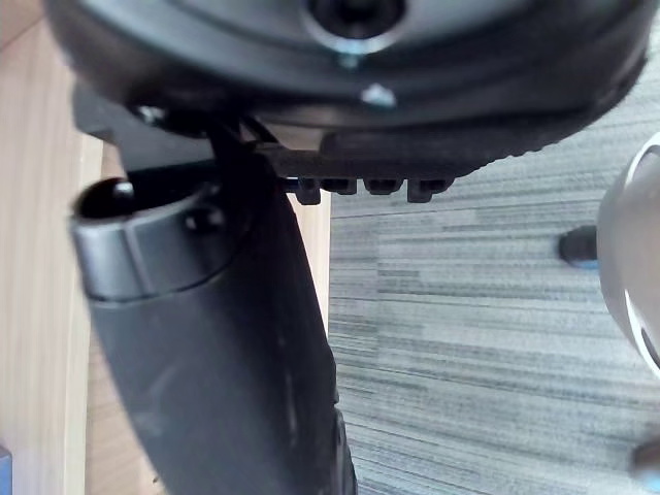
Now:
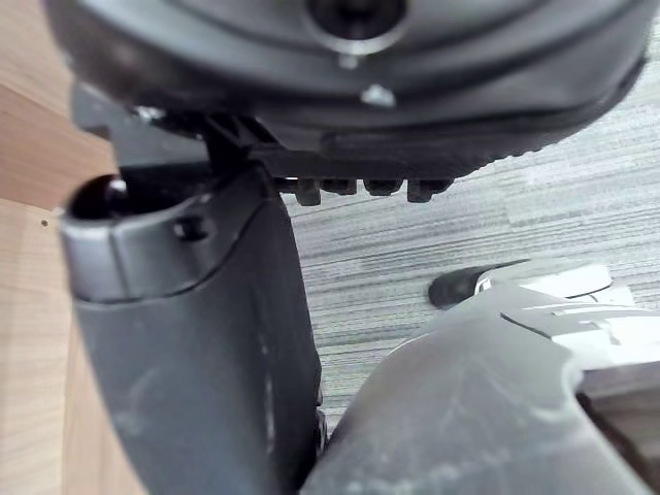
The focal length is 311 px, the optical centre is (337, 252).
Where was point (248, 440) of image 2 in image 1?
moved
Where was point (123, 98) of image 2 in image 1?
on the gripper
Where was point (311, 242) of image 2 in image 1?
hidden
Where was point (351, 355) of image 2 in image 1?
[456, 307]
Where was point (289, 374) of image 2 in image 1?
on the gripper
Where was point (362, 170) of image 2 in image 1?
on the gripper
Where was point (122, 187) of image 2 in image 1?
on the gripper
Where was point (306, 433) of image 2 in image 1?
on the gripper
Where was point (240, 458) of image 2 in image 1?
moved
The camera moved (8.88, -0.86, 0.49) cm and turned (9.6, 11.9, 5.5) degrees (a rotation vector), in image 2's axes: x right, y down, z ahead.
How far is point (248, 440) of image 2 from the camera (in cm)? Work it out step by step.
Same point in image 1: it moved, so can't triangulate
Depth by eye ≈ 5.6 cm
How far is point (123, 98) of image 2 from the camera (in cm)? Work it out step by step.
Same point in image 1: it moves with the camera, so can't triangulate
Depth by eye ≈ 4.7 cm
